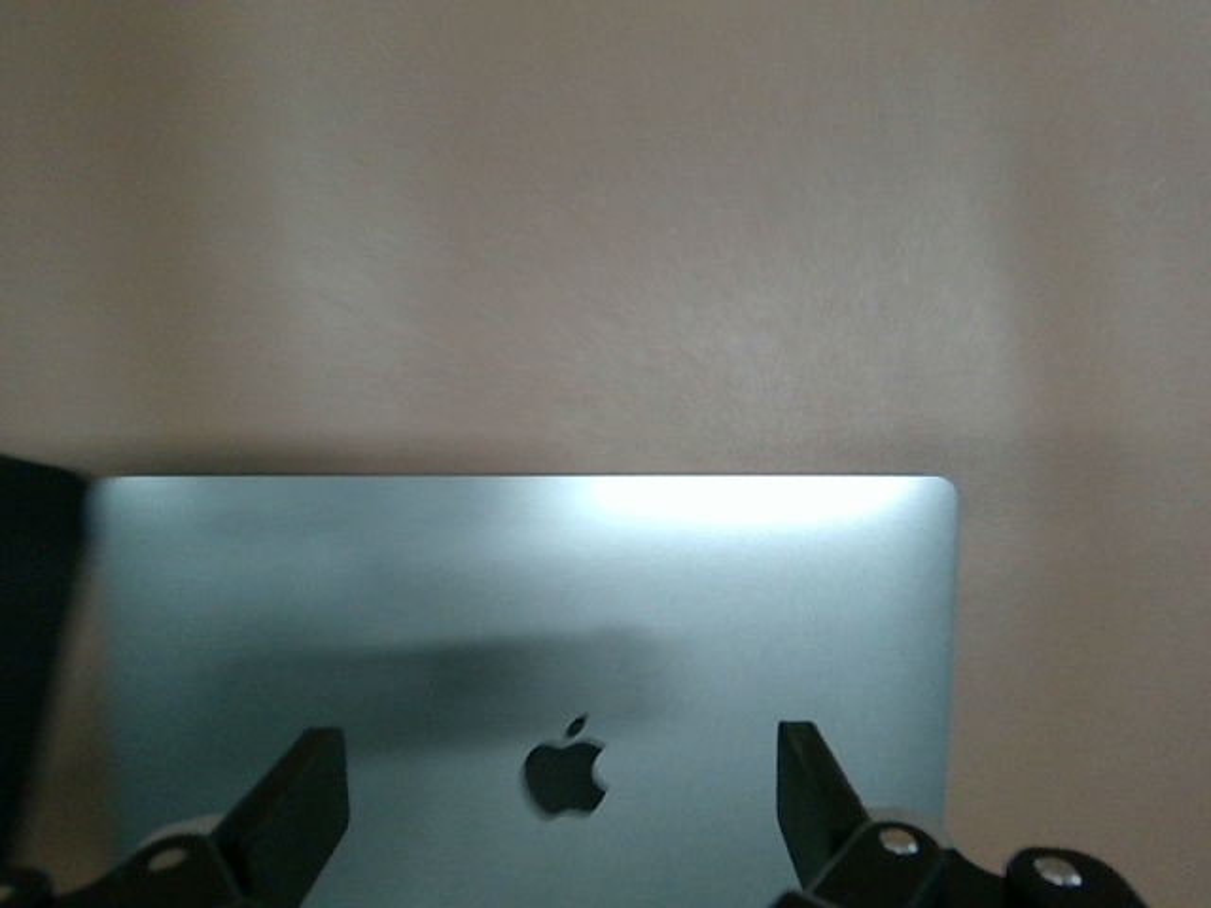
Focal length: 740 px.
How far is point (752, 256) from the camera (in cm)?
27.5
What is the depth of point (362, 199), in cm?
25.5
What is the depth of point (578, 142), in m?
0.263
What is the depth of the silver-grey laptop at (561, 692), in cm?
27.3
